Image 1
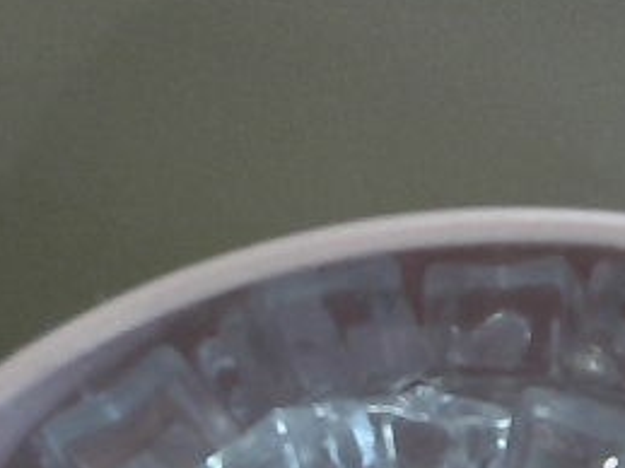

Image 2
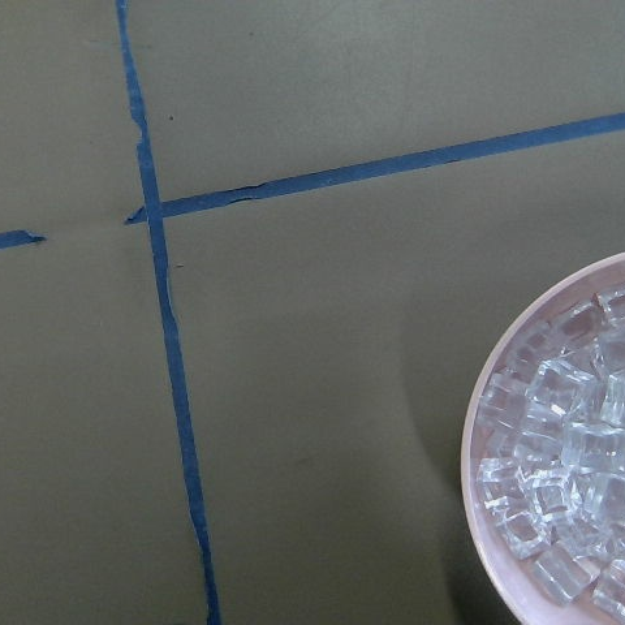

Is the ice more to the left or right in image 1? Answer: right
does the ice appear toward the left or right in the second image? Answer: right
